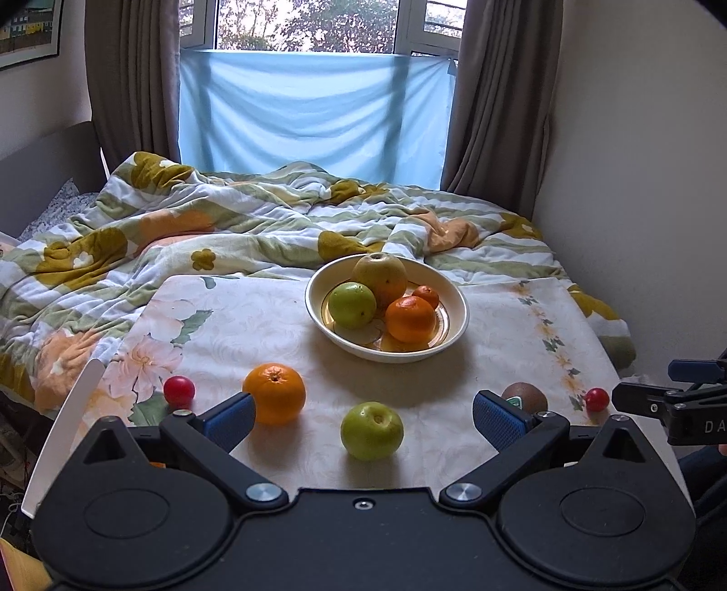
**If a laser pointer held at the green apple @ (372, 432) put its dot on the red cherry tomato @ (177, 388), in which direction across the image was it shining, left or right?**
left

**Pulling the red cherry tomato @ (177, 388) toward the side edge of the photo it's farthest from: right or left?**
right

